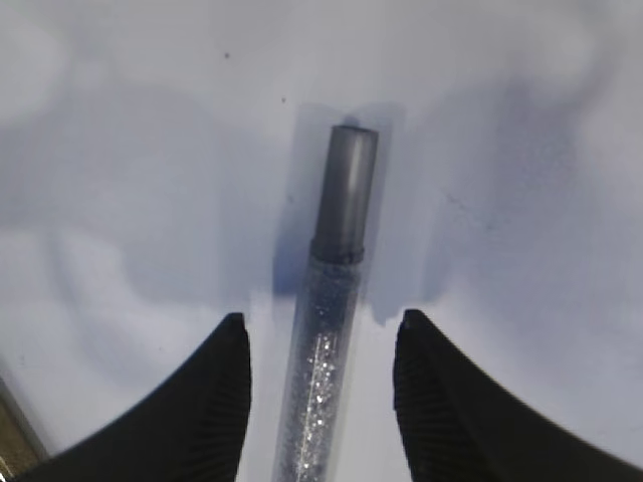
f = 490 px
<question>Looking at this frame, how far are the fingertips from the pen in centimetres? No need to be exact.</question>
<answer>1 cm</answer>
